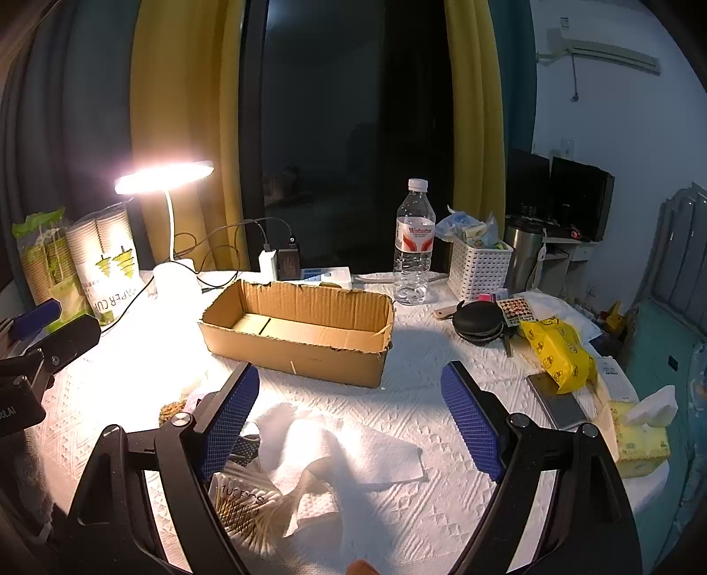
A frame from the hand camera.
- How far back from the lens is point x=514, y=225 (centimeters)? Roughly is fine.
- It's roughly 47cm from the lens.
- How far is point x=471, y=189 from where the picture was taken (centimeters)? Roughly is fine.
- The camera is 91cm from point x=471, y=189.
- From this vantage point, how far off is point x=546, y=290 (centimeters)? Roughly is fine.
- 136cm from the camera.
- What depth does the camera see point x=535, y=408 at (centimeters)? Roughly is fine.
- 27cm from the camera.
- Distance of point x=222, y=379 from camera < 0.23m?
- no
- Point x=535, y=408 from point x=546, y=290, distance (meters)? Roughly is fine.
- Close to 1.46m.
